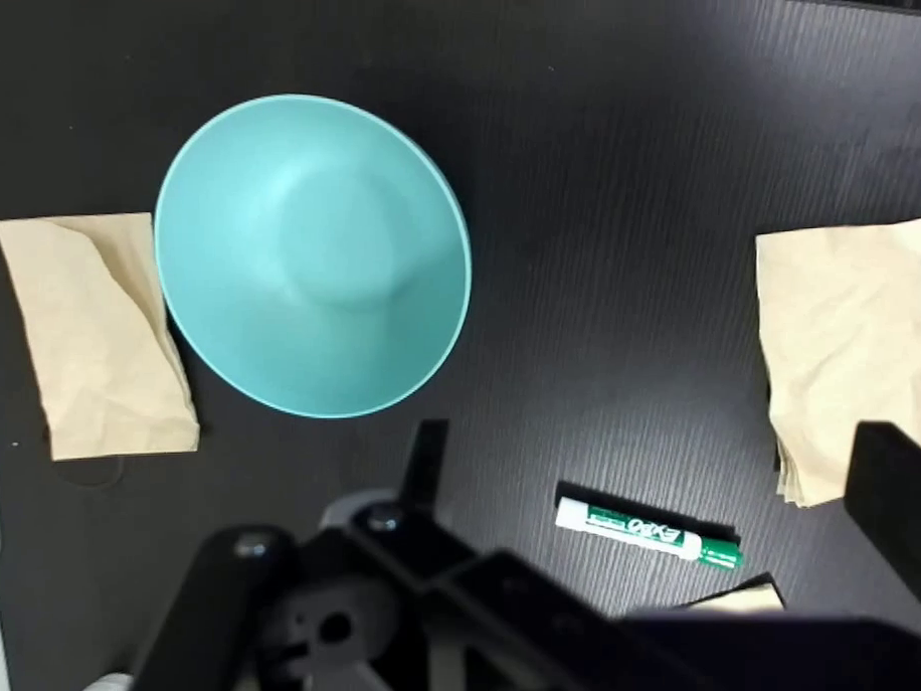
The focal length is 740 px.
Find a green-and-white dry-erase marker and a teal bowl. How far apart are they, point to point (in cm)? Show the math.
Green-and-white dry-erase marker: at (581, 516), depth ~ 47.6 cm
Teal bowl: at (314, 260), depth ~ 46.1 cm
Gap across the image ~ 23.5 cm
Depth gap = 47.6 - 46.1 = 1.5 cm
Distance = sqrt(gap across the image**2 + depth gap**2) = sqrt(23.5**2 + 1.5**2) = 23.5 cm
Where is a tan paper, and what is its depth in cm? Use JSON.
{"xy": [859, 283], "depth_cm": 41.2}
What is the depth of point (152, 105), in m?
0.444
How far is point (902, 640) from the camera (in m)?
0.092
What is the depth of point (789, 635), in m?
0.093
